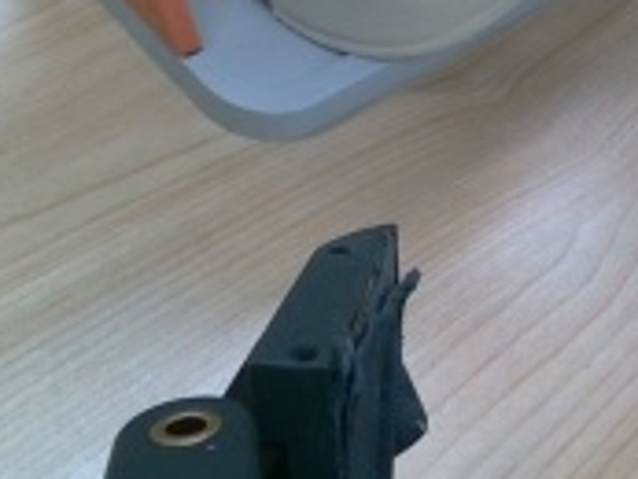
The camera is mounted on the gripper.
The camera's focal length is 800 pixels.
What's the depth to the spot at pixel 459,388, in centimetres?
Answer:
19.9 cm
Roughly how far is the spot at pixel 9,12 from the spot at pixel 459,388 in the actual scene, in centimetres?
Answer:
16.1 cm
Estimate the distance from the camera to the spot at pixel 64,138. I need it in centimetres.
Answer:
22.6 cm
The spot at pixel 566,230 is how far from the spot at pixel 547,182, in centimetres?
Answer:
1.7 cm
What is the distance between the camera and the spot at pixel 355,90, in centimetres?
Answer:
23.4 cm
